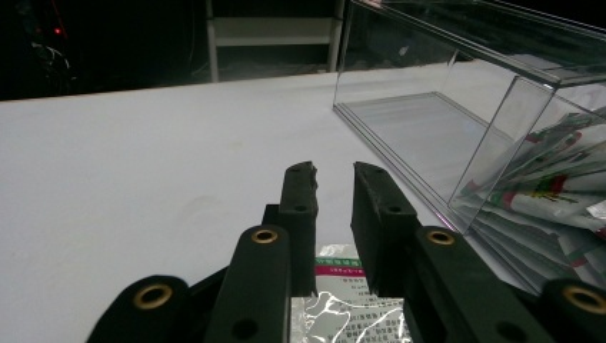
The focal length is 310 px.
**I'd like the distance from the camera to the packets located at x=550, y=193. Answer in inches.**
7.1in

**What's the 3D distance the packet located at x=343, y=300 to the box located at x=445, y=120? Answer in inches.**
5.0in

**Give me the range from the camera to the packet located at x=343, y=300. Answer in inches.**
6.6in

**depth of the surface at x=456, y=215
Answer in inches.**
8.1in

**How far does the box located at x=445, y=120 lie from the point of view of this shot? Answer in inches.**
7.8in

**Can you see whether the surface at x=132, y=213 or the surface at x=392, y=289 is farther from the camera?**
the surface at x=132, y=213

